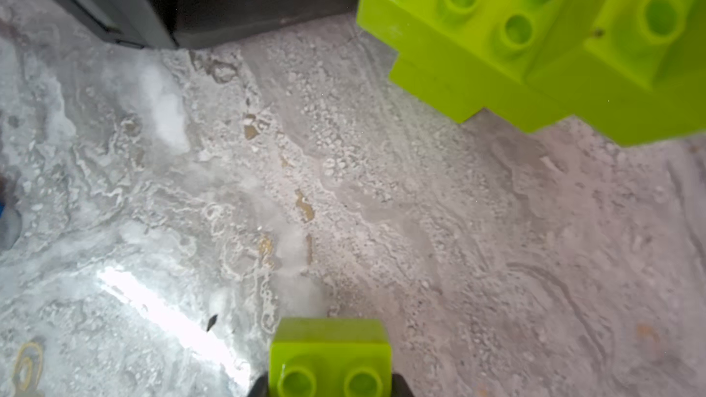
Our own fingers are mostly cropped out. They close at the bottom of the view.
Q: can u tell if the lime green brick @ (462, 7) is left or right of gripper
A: right
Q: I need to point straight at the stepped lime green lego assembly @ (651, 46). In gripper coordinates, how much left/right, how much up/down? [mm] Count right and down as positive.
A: 62, -86
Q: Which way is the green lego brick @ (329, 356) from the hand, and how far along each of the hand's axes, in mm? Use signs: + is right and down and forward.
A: 1, -14, 0
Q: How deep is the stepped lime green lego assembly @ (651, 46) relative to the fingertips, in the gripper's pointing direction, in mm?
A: 7
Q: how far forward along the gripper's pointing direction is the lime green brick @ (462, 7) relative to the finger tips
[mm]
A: 36
